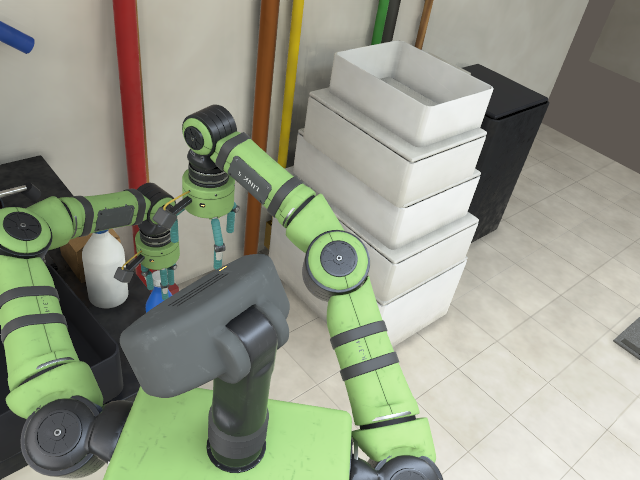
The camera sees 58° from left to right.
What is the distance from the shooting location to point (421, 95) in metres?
2.491

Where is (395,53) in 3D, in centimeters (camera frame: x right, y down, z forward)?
(33.1, -81.9, 254.2)

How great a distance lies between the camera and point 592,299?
3181mm

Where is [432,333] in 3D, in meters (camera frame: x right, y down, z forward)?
(0.547, 0.455, 2.818)

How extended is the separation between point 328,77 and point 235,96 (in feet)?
1.702

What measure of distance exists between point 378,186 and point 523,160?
54.51 inches

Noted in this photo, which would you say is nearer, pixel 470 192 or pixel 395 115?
pixel 395 115

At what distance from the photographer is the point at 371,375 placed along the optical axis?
75.3cm

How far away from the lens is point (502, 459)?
91.74 inches

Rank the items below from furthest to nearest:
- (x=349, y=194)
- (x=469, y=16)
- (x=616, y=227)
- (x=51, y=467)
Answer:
(x=616, y=227), (x=469, y=16), (x=349, y=194), (x=51, y=467)

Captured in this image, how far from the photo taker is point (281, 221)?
0.832m

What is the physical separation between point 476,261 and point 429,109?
58.52 inches

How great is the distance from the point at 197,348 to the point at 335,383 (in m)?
2.063

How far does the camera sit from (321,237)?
79.5cm

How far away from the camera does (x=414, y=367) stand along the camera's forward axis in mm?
2638

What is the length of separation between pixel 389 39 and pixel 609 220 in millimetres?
2074

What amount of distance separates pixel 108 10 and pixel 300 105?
1.020 meters

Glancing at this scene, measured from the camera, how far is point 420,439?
2.380 feet

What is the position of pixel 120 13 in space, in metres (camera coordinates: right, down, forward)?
(-0.618, -0.701, 1.793)

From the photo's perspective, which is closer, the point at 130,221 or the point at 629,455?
the point at 130,221

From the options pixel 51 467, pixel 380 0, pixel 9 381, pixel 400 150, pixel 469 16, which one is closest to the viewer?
pixel 51 467

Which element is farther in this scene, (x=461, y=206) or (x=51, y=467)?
(x=461, y=206)

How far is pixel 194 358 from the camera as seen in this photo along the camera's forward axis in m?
0.522
